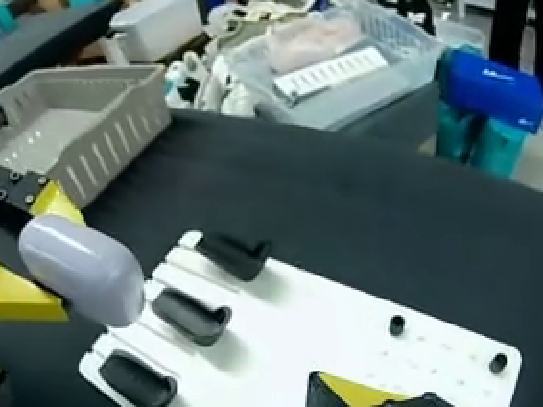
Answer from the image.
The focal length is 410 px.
Prompt: Of the case seen at (81,269) and pixel (352,119), which lies nearer to the camera?
Response: case seen at (81,269)

Prompt: Of pixel (148,198) and pixel (219,317), which lies nearer to the camera?
Response: pixel (219,317)

Prompt: Of pixel (279,16) and pixel (421,359), which lies nearer to the camera?
Response: pixel (421,359)

